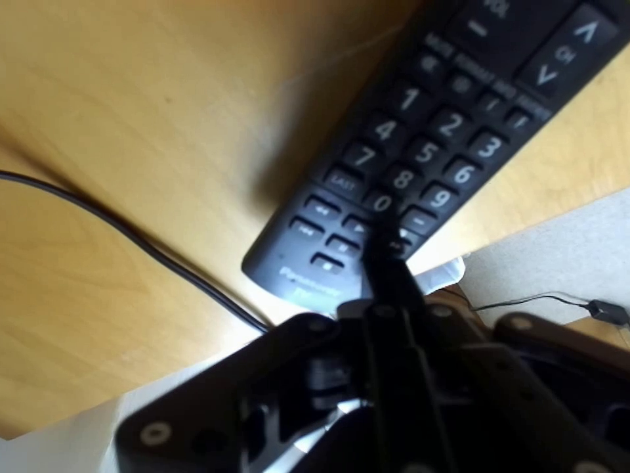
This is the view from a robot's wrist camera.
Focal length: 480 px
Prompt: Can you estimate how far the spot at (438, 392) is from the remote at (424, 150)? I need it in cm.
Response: 6.7

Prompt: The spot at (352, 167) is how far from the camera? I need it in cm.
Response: 14.3

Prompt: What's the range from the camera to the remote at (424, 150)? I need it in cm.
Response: 13.9

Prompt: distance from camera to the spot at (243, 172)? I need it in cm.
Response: 17.2

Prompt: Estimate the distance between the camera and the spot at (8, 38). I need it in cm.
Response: 14.0

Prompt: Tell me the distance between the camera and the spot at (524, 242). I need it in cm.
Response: 122.5

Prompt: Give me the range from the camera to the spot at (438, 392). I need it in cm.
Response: 10.8

